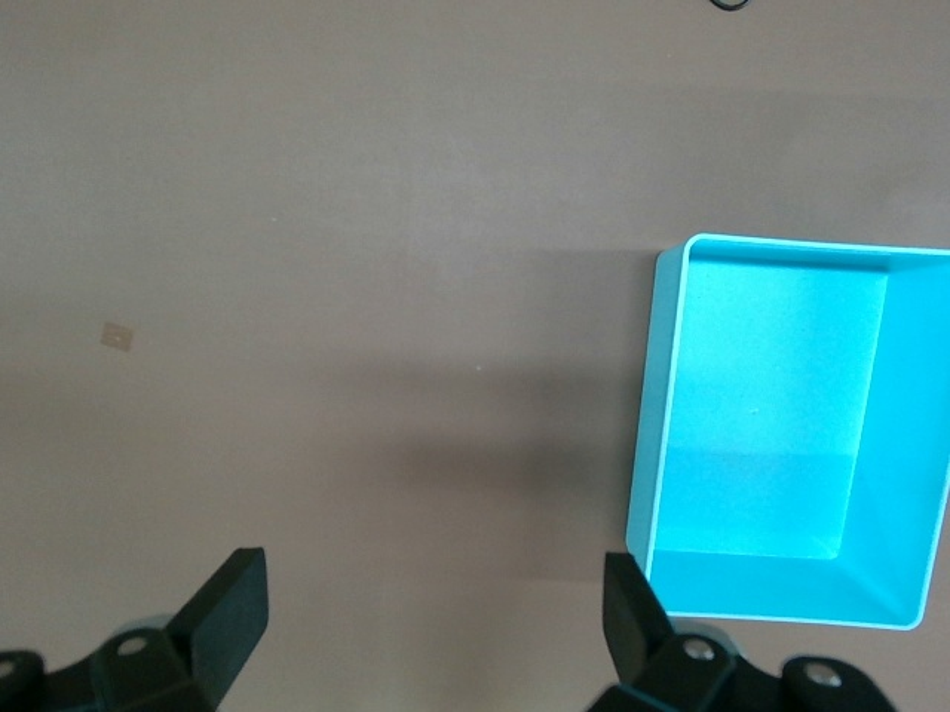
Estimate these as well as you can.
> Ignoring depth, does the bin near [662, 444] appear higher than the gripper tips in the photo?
Yes
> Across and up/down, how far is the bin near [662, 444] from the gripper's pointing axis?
Right by 7 in; down by 2 in
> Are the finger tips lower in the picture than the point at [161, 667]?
No
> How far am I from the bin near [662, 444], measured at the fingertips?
Around 14 in
